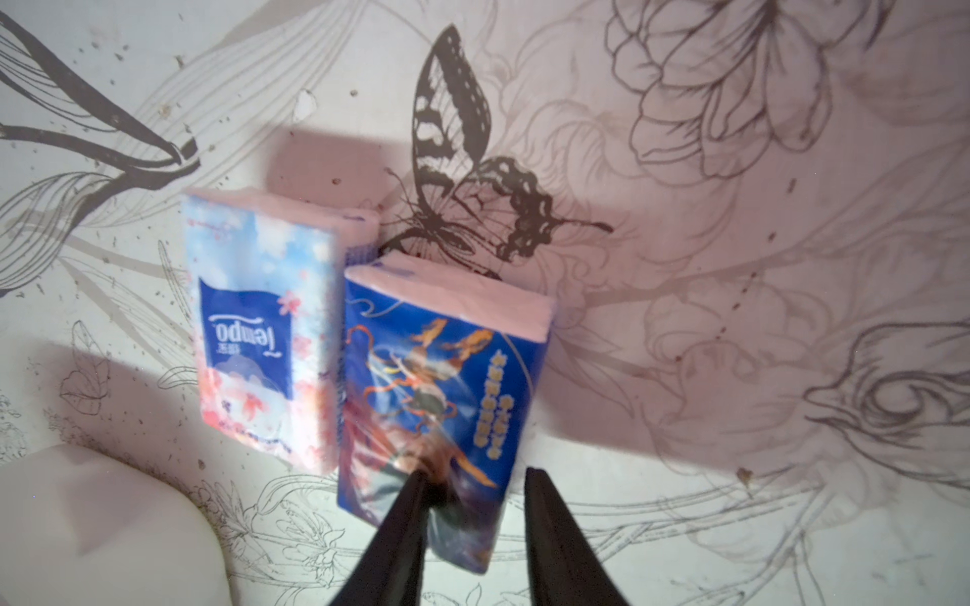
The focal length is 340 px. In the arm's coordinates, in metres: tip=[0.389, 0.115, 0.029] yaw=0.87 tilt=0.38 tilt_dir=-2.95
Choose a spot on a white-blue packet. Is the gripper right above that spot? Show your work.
White-blue packet: at (263, 336)
Going straight down, the gripper lands at: (479, 491)
Gap right in the image ≈ -0.060 m
Gap up in the image ≈ 0.038 m
Image right, in the arm's axes = (cos(yaw), sin(yaw)) = (cos(0.87), sin(0.87)) = (0.645, 0.764)
Image up, in the arm's axes = (-sin(yaw), cos(yaw)) = (-0.764, 0.645)
Move = gap right * image right + gap up * image up = -0.060 * (0.645, 0.764) + 0.038 * (-0.764, 0.645) = (-0.068, -0.021) m
New position = tip + move = (0.389, 0.115) + (-0.068, -0.021) = (0.321, 0.094) m
Length of the move = sqrt((-0.068)^2 + (-0.021)^2) = 0.071 m
Lined up (within 0.02 m)? 0.071 >= 0.02, so no
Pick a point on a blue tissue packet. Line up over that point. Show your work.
Blue tissue packet: at (441, 367)
Going straight down, the gripper lands at: (479, 491)
Gap right in the image ≈ -0.006 m
Gap up in the image ≈ 0.038 m
Image right, in the arm's axes = (cos(yaw), sin(yaw)) = (cos(0.87), sin(0.87)) = (0.645, 0.764)
Image up, in the arm's axes = (-sin(yaw), cos(yaw)) = (-0.764, 0.645)
Move = gap right * image right + gap up * image up = -0.006 * (0.645, 0.764) + 0.038 * (-0.764, 0.645) = (-0.033, 0.020) m
New position = tip + move = (0.389, 0.115) + (-0.033, 0.020) = (0.356, 0.135) m
Length of the move = sqrt((-0.033)^2 + 0.020^2) = 0.039 m
Already lined up (within 0.02 m)? 0.039 >= 0.02, so no
